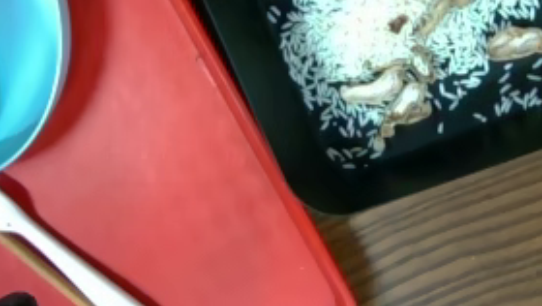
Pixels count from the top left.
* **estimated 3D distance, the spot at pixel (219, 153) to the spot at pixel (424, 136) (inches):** 4
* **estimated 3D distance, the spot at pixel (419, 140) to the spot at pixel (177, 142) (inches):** 5
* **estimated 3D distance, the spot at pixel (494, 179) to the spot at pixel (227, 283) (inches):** 6
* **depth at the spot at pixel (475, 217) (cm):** 31
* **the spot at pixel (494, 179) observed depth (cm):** 30
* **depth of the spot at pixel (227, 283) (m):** 0.37
